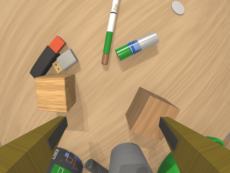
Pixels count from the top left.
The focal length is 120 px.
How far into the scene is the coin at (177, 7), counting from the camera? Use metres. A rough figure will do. 0.12 metres.
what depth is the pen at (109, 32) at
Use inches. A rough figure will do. 5 inches.
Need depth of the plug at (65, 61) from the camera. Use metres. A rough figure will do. 0.12 metres.
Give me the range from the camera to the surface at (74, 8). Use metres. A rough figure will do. 0.12 metres.
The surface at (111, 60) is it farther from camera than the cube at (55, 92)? Yep.
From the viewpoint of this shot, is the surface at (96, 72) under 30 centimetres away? Yep.
